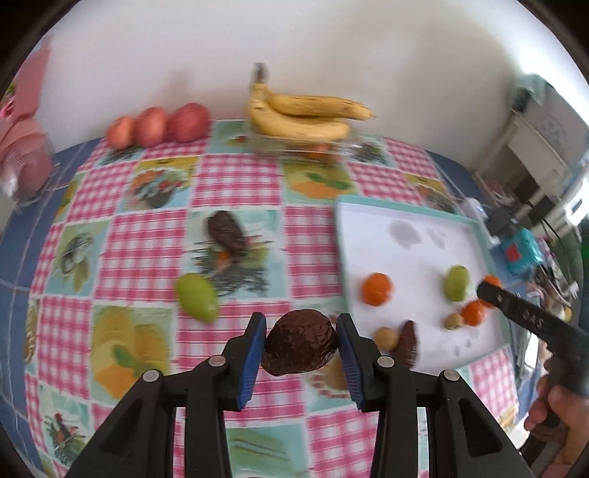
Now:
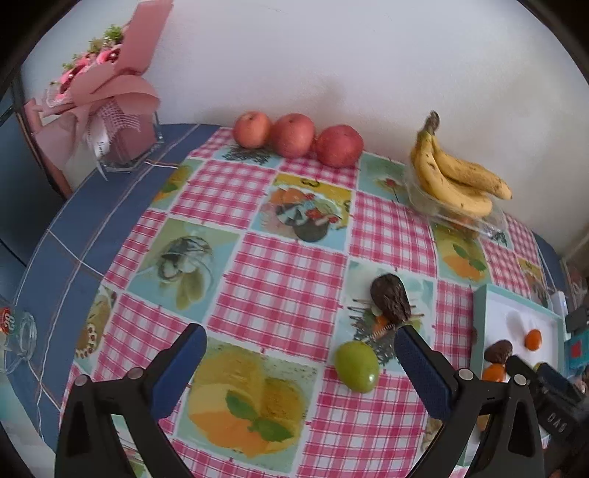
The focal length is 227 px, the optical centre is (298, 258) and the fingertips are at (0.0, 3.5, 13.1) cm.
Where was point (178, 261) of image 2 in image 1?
[73, 256]
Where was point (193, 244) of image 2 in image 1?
[81, 239]
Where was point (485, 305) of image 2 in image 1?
[340, 216]
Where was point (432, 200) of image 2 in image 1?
[270, 139]
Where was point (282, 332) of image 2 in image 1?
[142, 285]
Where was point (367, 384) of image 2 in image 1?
[206, 311]
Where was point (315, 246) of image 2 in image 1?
[163, 209]
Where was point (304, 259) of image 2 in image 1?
[154, 222]
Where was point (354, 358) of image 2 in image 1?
[183, 287]
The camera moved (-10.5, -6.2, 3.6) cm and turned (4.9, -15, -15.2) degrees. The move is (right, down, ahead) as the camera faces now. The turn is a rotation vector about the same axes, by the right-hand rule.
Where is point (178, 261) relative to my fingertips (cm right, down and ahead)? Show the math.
In image 1: (73, 256)
Lens distortion: too large to triangulate
Depth by eye ≈ 23.8 cm
Right of the camera ≈ -14.0 cm
Down from the camera ≈ 0.4 cm
From the fingertips = (right, down, depth) - fingertips = (-14.0, 0.4, 23.8) - (0.0, 3.5, 13.1) = (-14.0, -3.1, 10.7) cm
Would the fingertips close on that exact spot? no
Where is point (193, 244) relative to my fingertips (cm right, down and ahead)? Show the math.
In image 1: (81, 239)
Lens distortion: too large to triangulate
Depth by eye ≈ 25.1 cm
Right of the camera ≈ -12.6 cm
Down from the camera ≈ -1.7 cm
From the fingertips = (right, down, depth) - fingertips = (-12.6, -1.7, 25.1) - (0.0, 3.5, 13.1) = (-12.6, -5.2, 12.0) cm
Would the fingertips close on that exact spot? no
